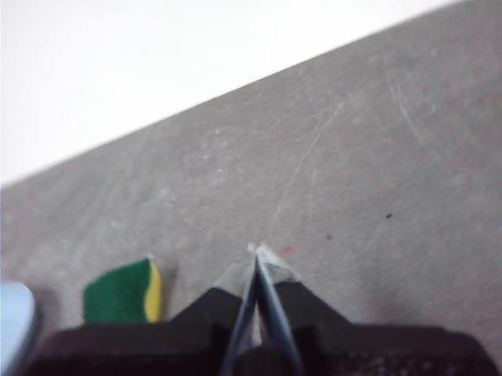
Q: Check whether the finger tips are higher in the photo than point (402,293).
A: Yes
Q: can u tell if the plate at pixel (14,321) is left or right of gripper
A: Left
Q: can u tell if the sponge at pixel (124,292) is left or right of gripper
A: Left
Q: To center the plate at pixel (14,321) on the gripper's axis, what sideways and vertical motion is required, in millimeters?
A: 254 mm left, 194 mm down
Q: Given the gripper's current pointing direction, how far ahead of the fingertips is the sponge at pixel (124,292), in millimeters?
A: 126 mm
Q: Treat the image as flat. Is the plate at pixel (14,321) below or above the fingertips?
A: Below
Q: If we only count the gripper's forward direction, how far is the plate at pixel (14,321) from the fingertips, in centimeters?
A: 17.9 cm
